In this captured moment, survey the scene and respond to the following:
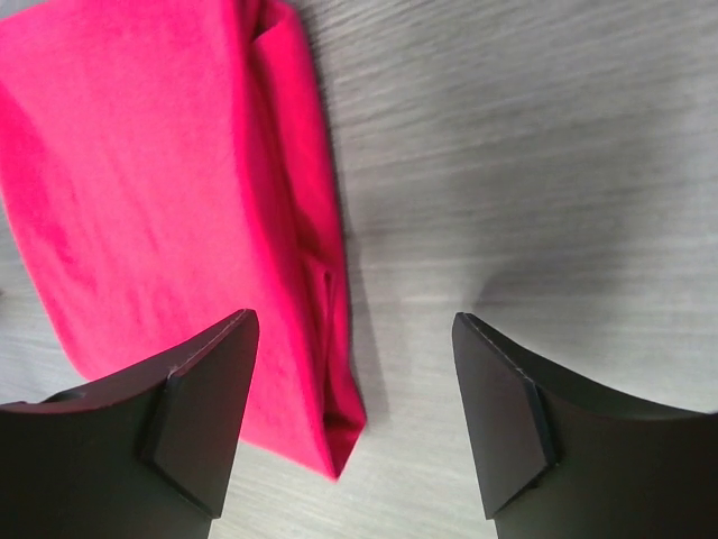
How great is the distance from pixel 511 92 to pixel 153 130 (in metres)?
0.137

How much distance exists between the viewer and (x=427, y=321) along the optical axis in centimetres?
16.8

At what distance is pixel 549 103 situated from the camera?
119 millimetres

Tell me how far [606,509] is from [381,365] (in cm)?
13.0

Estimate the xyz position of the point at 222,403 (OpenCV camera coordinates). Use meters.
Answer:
(-0.036, 0.035, 0.114)

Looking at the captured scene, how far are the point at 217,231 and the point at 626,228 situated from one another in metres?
0.142

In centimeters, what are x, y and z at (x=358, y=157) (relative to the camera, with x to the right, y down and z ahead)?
(-0.1, -4.0, 15.7)

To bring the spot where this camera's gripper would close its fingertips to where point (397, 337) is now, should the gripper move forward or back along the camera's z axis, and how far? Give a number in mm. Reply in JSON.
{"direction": "forward", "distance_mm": 29}

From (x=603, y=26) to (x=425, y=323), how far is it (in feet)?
0.353

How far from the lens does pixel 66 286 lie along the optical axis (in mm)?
255

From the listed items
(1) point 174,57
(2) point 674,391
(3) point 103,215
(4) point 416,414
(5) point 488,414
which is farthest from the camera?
(3) point 103,215

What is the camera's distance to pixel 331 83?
0.497ft

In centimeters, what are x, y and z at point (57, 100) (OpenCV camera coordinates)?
(-14.3, -8.0, 20.5)

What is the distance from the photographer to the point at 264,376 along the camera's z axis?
0.188m

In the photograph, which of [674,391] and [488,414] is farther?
[674,391]

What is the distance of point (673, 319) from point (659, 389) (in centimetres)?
2.4

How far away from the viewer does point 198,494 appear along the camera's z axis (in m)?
0.097

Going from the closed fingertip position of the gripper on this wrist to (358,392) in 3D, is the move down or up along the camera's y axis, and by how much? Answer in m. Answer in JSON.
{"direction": "down", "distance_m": 0.039}

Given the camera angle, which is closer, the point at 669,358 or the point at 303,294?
the point at 669,358

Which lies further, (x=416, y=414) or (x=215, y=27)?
(x=416, y=414)

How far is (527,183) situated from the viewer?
130 mm

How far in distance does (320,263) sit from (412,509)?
0.136 m

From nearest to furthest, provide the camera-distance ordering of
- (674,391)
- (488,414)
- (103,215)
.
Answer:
1. (488,414)
2. (674,391)
3. (103,215)

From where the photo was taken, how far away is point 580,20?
0.357 feet

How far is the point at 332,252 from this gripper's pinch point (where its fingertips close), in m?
0.033

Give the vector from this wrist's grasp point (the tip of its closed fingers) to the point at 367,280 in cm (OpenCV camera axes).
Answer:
(0.5, -1.4, 2.6)

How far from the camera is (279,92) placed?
148mm
